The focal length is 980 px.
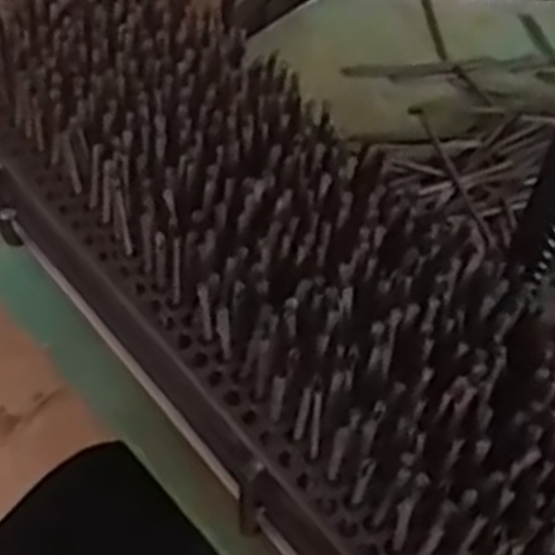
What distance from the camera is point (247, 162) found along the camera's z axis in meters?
0.438

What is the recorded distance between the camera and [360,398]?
0.378 metres

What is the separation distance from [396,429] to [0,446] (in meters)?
0.871

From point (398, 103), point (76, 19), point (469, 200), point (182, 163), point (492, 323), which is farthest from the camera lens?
point (398, 103)

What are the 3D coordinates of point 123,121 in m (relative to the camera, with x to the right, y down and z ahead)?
(-0.072, -0.072, 0.449)

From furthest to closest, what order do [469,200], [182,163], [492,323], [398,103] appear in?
[398,103], [469,200], [182,163], [492,323]

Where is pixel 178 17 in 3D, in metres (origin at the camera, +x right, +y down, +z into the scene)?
(-0.050, -0.134, 0.494)

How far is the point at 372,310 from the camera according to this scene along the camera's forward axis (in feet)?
1.302

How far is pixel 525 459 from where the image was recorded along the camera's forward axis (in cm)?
36.3

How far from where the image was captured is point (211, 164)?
43.5 cm

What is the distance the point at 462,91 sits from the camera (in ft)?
2.045

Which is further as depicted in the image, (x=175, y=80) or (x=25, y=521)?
(x=25, y=521)

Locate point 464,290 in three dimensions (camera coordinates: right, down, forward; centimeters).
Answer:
(7.6, 0.5, 40.4)

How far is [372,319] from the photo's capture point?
39.4 centimetres

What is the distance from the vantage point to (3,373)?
1177 mm

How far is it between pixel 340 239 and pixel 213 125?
8.5 cm

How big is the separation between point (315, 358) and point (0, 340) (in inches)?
34.95

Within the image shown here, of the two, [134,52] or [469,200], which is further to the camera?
[469,200]

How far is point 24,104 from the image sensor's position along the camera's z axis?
18.83 inches

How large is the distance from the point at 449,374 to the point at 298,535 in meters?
0.092

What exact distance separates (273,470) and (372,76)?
1.073 ft

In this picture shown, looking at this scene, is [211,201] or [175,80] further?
[175,80]
